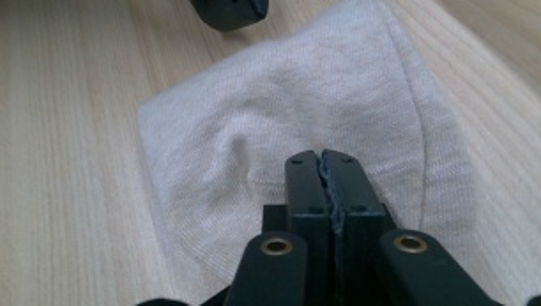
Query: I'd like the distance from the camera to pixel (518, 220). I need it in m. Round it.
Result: about 0.11 m
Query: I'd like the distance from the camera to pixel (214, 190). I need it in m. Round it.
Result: about 0.10 m
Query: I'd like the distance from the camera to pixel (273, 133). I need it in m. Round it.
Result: about 0.10 m
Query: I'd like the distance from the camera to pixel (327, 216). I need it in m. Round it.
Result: about 0.07 m
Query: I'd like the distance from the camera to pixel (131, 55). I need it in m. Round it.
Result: about 0.17 m
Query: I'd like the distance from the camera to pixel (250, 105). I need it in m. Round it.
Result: about 0.10 m
